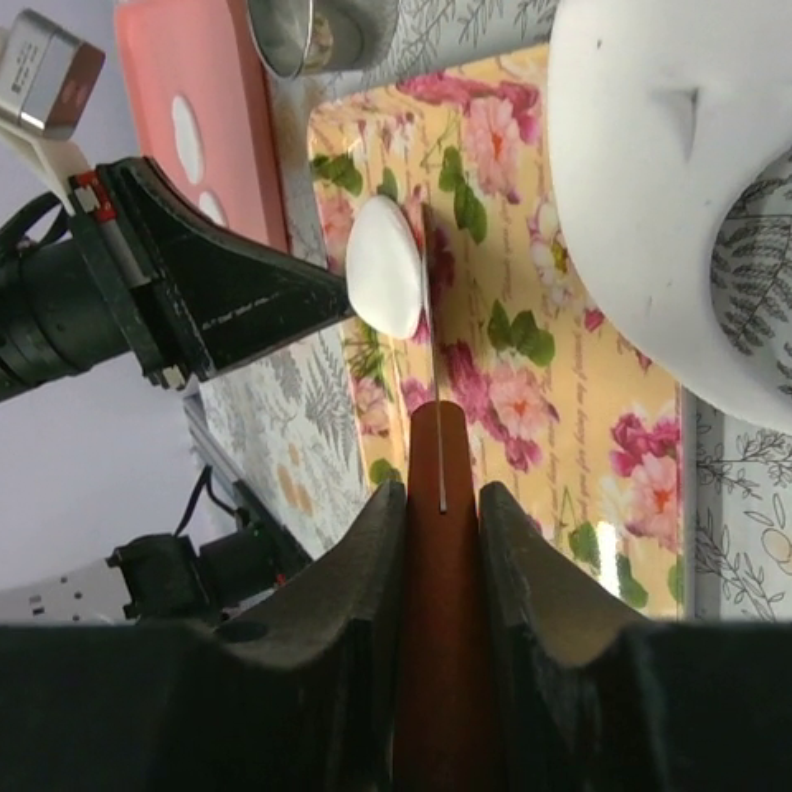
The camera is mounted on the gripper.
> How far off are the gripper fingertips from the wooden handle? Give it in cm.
roughly 6.7 cm
